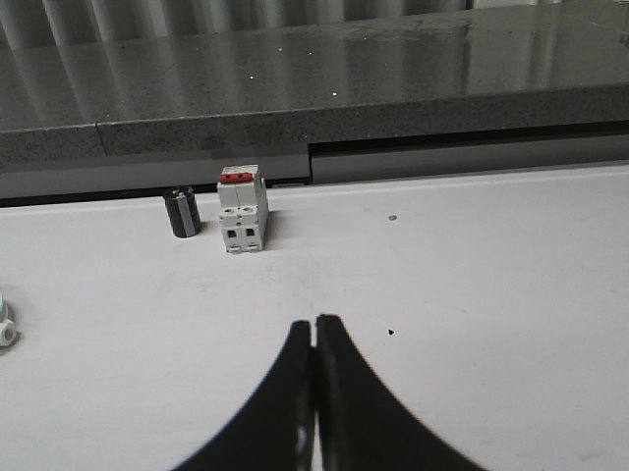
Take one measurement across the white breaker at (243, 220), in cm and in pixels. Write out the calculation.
Real span ≈ 8.1 cm
Edge pixels: (240, 166), (246, 251)
Apparent span = √((246 - 240)² + (251 - 166)²) = 85 px
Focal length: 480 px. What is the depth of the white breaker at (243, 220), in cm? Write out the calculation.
Distance = focal length × real span / apparent span = 480 × 8.1 / 85 = 45.7 cm
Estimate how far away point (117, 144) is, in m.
0.538
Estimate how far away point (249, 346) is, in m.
0.353
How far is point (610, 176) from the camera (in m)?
0.528
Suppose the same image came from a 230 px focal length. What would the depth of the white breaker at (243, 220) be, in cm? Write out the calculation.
Distance = focal length × real span / apparent span = 230 × 8.1 / 85 = 21.9 cm
